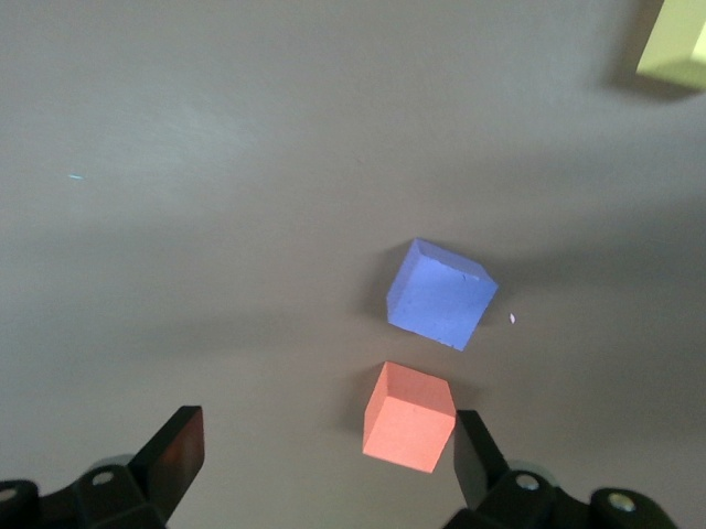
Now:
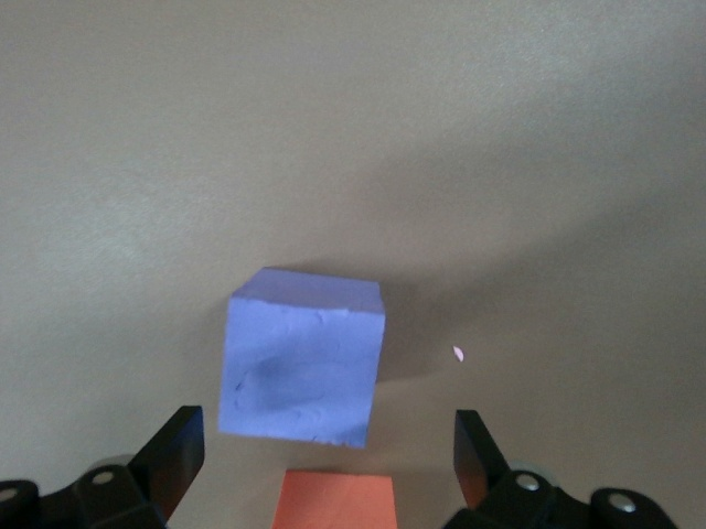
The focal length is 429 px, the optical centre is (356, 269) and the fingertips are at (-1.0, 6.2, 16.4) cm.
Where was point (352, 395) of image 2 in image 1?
[465, 321]
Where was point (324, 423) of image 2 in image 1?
[445, 333]
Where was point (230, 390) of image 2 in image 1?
[404, 302]
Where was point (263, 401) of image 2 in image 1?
[419, 313]
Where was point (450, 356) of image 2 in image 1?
[506, 318]
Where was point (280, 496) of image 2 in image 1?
[381, 374]
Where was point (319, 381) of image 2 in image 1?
[452, 310]
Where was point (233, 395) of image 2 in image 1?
[404, 305]
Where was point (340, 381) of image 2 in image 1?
[462, 313]
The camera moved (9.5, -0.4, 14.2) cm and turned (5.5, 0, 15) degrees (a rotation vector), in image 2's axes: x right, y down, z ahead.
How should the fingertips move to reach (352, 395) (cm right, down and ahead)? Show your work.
Match in image 1: (465, 321)
Lens distortion: small
Corrected for the turn = (465, 321) rotated by (-5.5, 0, -15) degrees = (482, 332)
Disparity in x = 482 - 352 = 130 px
Pixels from centre = 482 - 356 = 126 px
Depth = (focal length × move right - pixels from centre × move ahead) / disparity = (429 × 9.5 - 126 × 14.2) / 130 = (4075.5 - 1789.2) / 130 = 2286.3 / 130 = 17.6 cm
Right of the camera = (x - centre x) × depth / focal length = (352 - 356) × 17.6 / 429 = -0.2 cm
Down from the camera = (y - centre y) × depth / focal length = (395 - 269) × 17.6 / 429 = 5.2 cm
From the fingertips = (right, down, depth) - fingertips = (-0.2, 5.2, 17.6) - (-1.0, 6.2, 16.4) = (0.8, -1.0, 1.2) cm
Between the fingers? maybe
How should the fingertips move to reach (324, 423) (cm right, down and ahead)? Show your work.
Match in image 1: (445, 333)
Lens distortion: small
Corrected for the turn = (445, 333) rotated by (-5.5, 0, -15) degrees = (466, 349)
Disparity in x = 466 - 324 = 142 px
Pixels from centre = 466 - 356 = 110 px
Depth = (focal length × move right - pixels from centre × move ahead) / disparity = (429 × 9.5 - 110 × 14.2) / 142 = (4075.5 - 1562) / 142 = 2513.5 / 142 = 17.7 cm
Right of the camera = (x - centre x) × depth / focal length = (324 - 356) × 17.7 / 429 = -1.3 cm
Down from the camera = (y - centre y) × depth / focal length = (423 - 269) × 17.7 / 429 = 6.4 cm
From the fingertips = (right, down, depth) - fingertips = (-1.3, 6.4, 17.7) - (-1.0, 6.2, 16.4) = (-0.3, 0.2, 1.3) cm
Between the fingers? maybe
